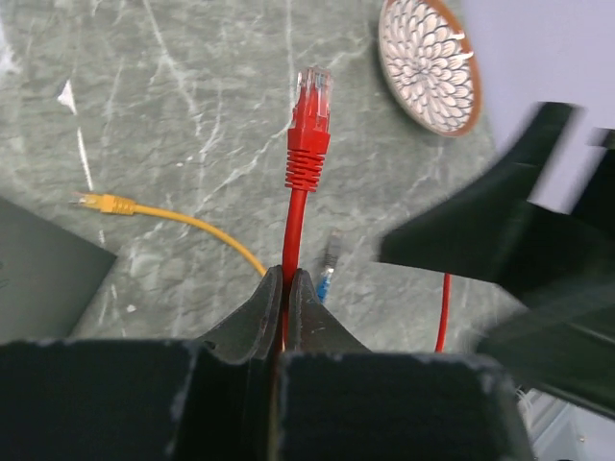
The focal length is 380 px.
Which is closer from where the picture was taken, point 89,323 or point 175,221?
point 89,323

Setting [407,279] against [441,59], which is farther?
[441,59]

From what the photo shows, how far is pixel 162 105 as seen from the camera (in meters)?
0.31

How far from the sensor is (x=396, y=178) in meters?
0.47

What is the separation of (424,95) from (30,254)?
47.9 centimetres

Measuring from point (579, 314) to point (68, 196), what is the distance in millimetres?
297

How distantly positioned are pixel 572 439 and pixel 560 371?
703 mm

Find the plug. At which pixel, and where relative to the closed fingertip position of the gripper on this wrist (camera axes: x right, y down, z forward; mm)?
(309, 105), offset (7, -63, -17)

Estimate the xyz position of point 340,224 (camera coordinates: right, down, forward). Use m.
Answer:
(0.037, -0.009, 0.404)

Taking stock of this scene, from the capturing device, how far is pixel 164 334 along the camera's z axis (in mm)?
288

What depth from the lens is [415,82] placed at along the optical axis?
0.50 m

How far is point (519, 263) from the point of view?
20.2 centimetres

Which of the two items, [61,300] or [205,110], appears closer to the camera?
[61,300]

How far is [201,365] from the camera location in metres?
0.04

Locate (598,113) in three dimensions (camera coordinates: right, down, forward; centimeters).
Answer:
(42.8, -17.5, 54.5)

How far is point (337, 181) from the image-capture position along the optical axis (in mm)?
411

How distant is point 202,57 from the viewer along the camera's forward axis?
340 mm

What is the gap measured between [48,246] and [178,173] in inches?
4.42
